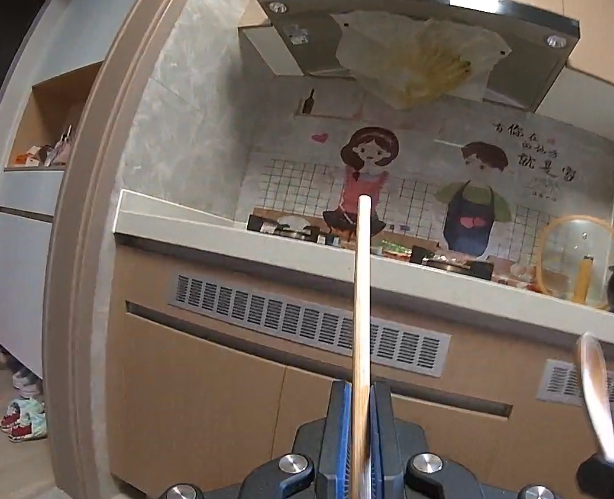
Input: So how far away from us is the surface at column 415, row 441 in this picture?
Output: 8.1 centimetres
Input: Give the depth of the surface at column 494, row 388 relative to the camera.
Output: 56.6 centimetres
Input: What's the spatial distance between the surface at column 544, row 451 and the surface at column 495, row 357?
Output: 23.6 centimetres
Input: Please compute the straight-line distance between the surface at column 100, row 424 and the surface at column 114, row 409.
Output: 7.0 centimetres
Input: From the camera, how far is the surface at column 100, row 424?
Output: 82.1 centimetres
